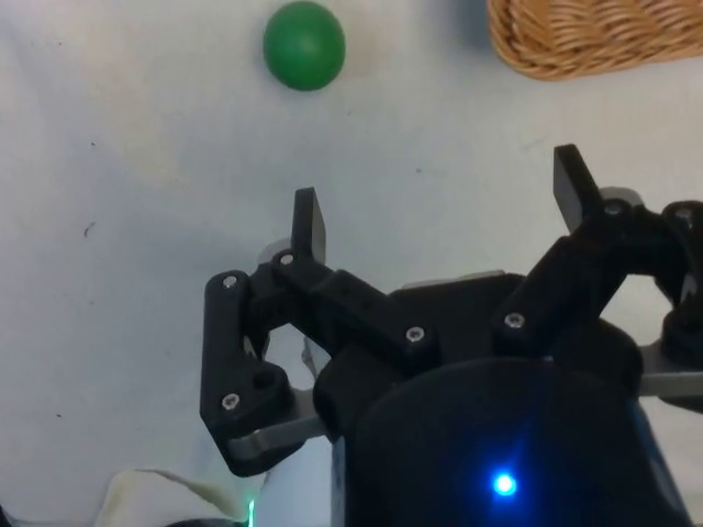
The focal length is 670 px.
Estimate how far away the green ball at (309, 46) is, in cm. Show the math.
Physical span ~ 4.3 cm
Endpoints: (263, 46), (345, 46)
Span in the image = 345 - 263 = 82 px
Depth = focal length * physical span / span in the image = 670 * 4.3 / 82 = 35.1 cm
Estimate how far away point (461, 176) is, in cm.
43.2
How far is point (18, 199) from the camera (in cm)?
43.5
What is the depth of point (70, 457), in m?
0.619
